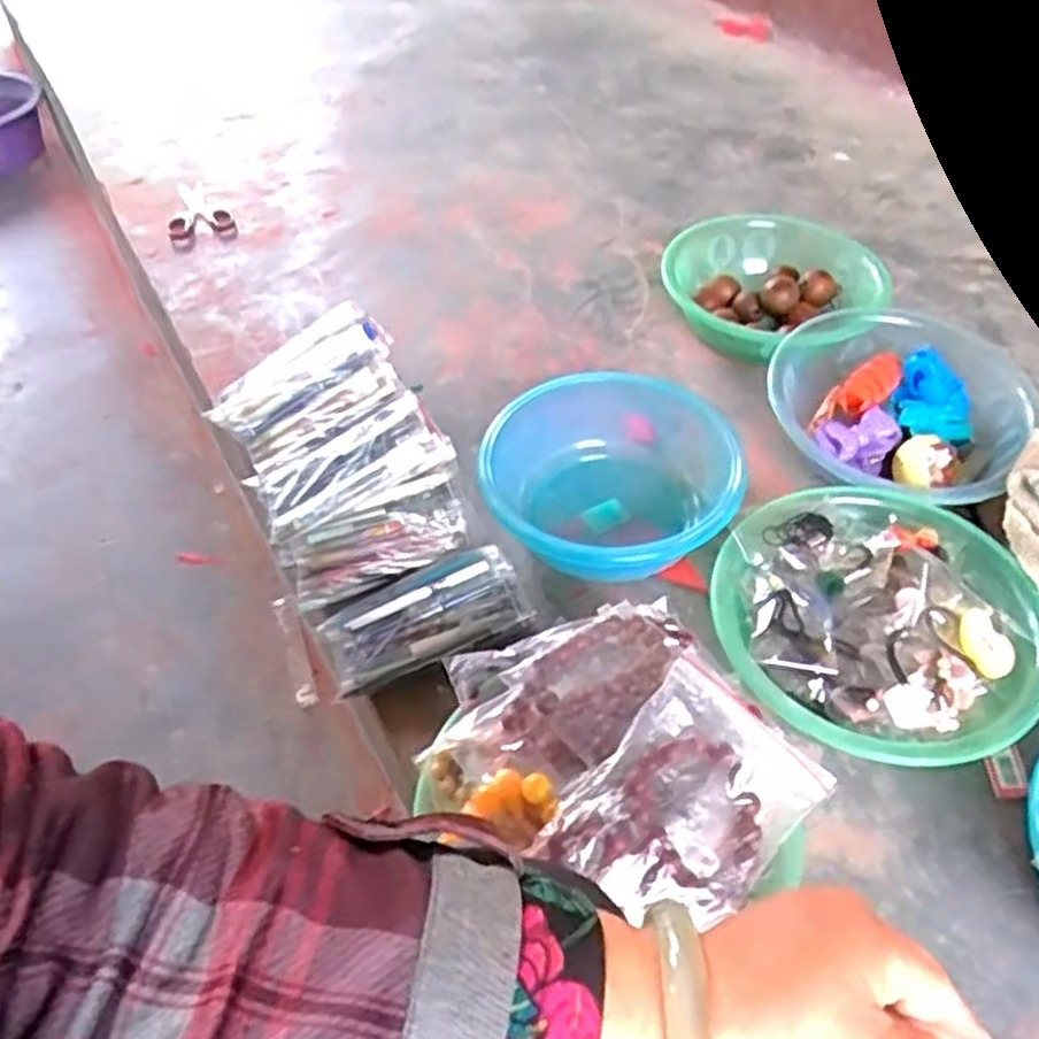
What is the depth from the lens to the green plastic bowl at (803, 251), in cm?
95.0
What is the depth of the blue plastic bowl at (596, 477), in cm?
75.6
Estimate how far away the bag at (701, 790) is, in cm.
49.7
